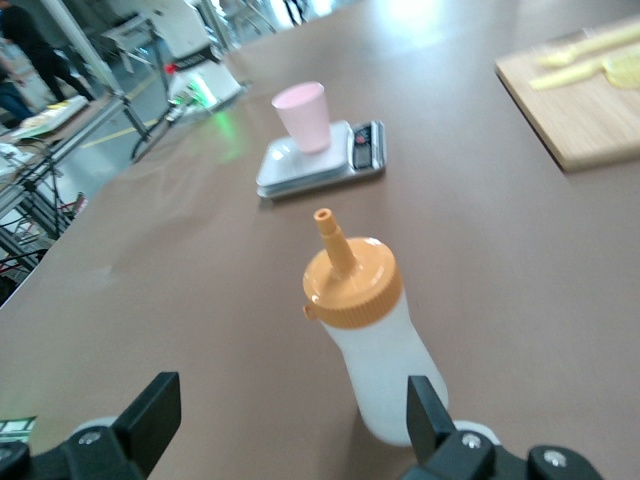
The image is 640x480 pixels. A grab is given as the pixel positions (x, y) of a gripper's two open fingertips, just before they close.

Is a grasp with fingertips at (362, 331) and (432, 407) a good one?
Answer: No

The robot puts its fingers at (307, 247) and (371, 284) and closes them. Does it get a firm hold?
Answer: Yes

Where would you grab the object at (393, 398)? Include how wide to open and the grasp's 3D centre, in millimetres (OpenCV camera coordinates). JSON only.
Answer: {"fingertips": [[291, 289], [399, 257]], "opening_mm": 58, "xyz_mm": [11, 17, 199]}

